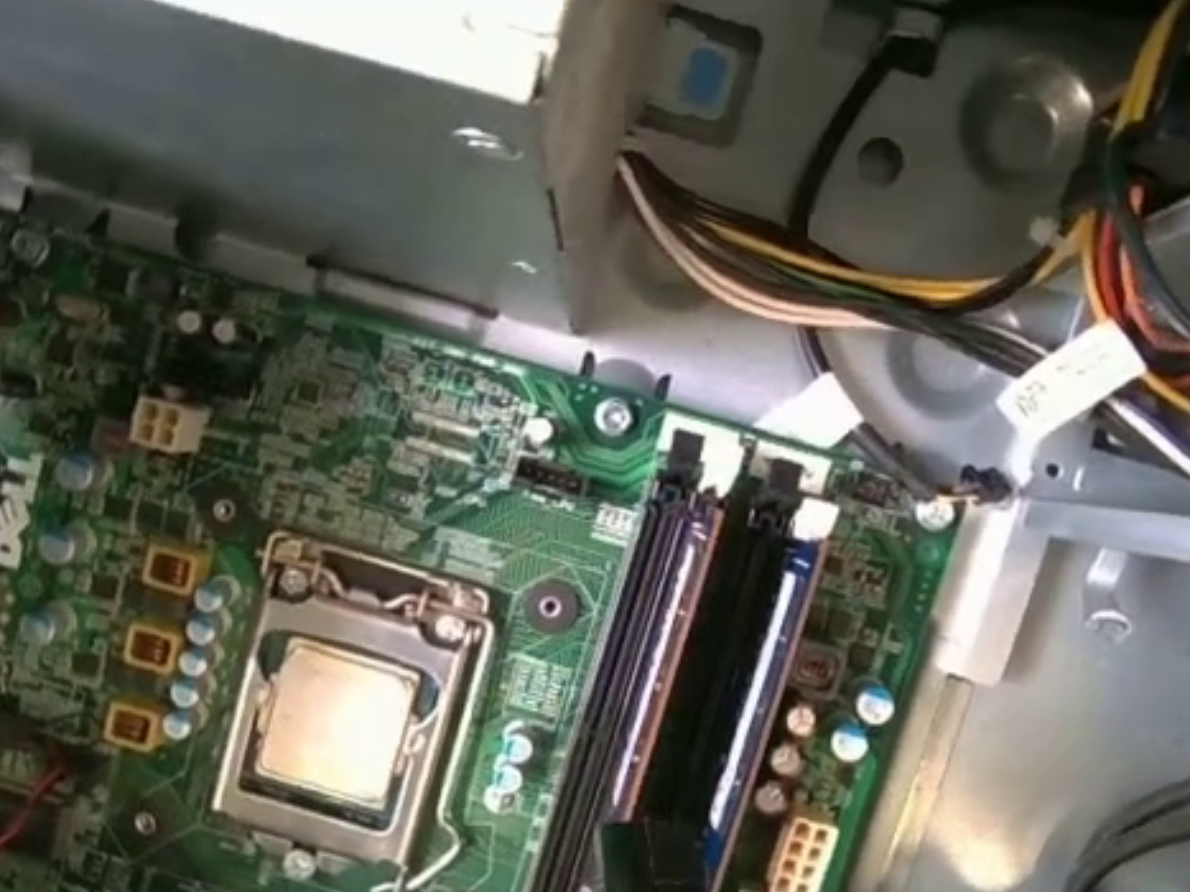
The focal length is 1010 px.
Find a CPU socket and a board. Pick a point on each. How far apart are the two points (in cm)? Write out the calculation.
CPU socket: pixel (347, 719), depth ≈ 22.1 cm
Board: pixel (52, 439), depth ≈ 22.2 cm
Difference across the image ≈ 9.1 cm
Depth difference = 22.2 - 22.1 = 0.1 cm
Total distance = sqrt(difference across the image^2 + depth difference^2) = sqrt(9.1^2 + 0.1^2) = 9.1 cm
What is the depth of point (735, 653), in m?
0.202
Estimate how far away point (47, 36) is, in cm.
9.6
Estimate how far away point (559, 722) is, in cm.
22.5
